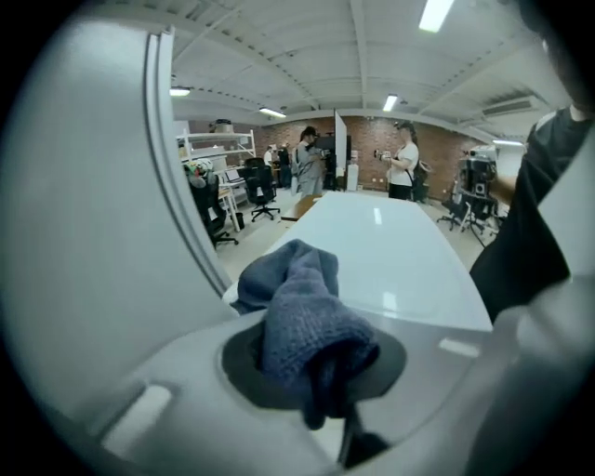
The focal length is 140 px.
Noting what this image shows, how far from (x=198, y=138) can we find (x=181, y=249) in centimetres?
334.7

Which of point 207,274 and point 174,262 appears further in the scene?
point 207,274

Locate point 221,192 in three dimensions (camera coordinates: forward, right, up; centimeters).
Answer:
(181.8, -116.3, 63.3)

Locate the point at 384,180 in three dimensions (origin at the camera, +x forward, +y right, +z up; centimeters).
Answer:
(382.4, 256.8, 173.7)

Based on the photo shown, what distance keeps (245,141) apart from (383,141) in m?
3.90

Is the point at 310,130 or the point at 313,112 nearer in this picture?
the point at 310,130

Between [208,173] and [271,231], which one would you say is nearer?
[208,173]

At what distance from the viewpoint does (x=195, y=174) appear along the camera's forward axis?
111.6 centimetres

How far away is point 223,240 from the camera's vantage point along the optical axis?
1874mm

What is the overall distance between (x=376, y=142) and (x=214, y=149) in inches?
194.61

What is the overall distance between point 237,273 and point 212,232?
2.041ft

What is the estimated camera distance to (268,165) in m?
2.19

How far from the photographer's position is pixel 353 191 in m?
4.11

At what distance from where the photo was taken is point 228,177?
8.212 feet

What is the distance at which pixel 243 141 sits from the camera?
3190 mm

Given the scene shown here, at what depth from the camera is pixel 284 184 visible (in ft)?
14.88

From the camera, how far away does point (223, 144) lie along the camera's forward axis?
3659 mm
